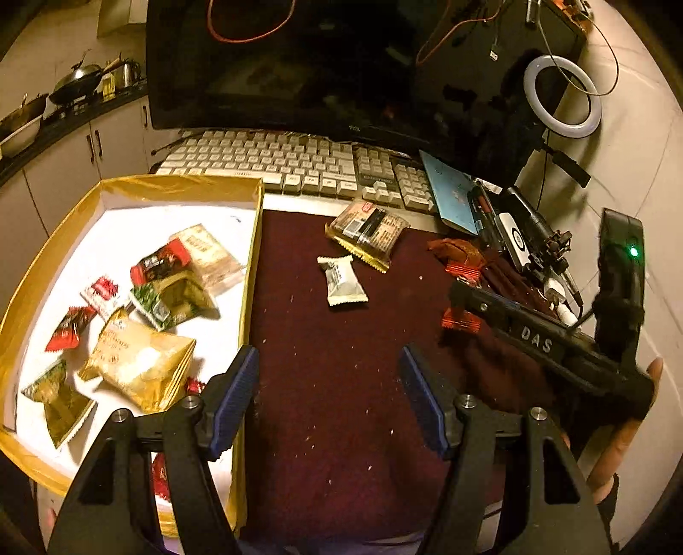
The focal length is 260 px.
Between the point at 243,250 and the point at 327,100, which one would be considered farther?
the point at 327,100

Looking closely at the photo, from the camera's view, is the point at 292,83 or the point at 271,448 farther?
the point at 292,83

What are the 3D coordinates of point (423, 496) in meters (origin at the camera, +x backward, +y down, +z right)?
(-0.126, 0.148, 0.064)

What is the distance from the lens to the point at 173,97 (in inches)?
11.71

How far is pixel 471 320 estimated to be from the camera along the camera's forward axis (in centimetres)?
20.0

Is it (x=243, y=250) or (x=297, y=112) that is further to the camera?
(x=297, y=112)

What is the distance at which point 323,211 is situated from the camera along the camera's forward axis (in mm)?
318

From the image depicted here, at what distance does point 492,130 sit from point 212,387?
524mm

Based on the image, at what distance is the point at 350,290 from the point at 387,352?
2.40 inches

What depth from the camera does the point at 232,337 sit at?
18.4 cm

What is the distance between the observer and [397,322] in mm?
226

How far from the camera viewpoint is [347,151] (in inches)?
14.90

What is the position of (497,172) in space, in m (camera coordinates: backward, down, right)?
(-0.420, -0.218, 0.338)

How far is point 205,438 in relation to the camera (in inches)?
2.38

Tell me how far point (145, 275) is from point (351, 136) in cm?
36.9

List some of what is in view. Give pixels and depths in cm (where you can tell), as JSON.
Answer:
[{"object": "monitor", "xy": [342, 64], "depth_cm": 28.8}, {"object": "cloth", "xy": [333, 363], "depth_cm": 18.9}, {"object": "ring light", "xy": [561, 98]}, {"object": "keyboard", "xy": [295, 165], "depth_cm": 33.5}, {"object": "gold-rimmed tray", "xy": [252, 265], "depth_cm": 19.3}]

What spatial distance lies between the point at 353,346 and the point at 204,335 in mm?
116

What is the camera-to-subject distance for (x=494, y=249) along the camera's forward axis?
1.034ft
